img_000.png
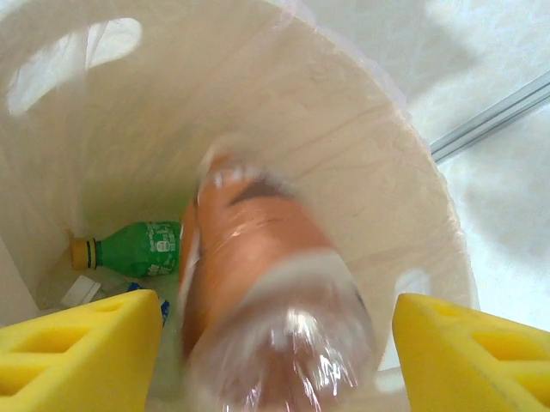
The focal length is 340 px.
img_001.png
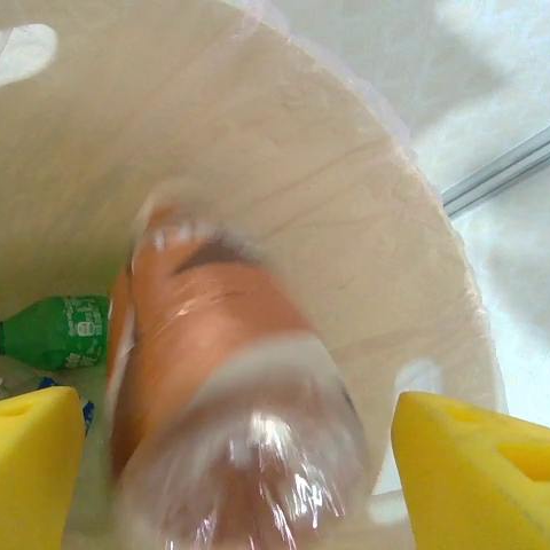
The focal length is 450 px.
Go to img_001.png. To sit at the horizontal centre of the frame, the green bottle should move right.
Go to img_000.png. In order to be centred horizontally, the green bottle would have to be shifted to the right.
